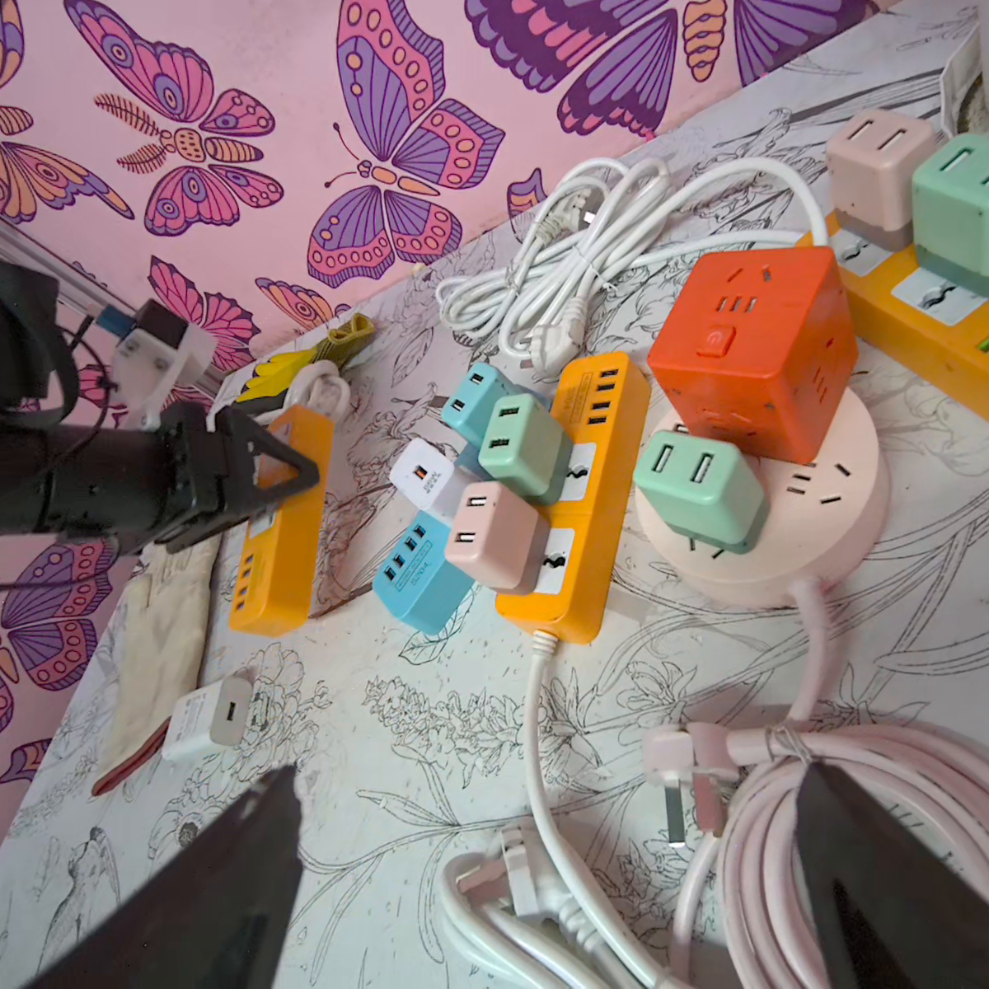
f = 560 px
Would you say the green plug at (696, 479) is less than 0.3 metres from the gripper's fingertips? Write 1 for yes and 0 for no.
1
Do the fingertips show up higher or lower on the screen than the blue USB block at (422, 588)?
lower
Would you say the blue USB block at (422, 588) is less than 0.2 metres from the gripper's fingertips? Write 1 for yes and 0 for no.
0
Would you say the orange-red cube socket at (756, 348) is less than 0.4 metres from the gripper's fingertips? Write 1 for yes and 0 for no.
1
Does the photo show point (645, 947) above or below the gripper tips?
below
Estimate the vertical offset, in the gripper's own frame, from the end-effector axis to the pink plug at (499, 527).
0.049 metres down
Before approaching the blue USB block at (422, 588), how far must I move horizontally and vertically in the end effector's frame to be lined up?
0.079 metres to the left; 0.113 metres down
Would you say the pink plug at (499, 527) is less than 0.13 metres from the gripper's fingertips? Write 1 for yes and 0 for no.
0
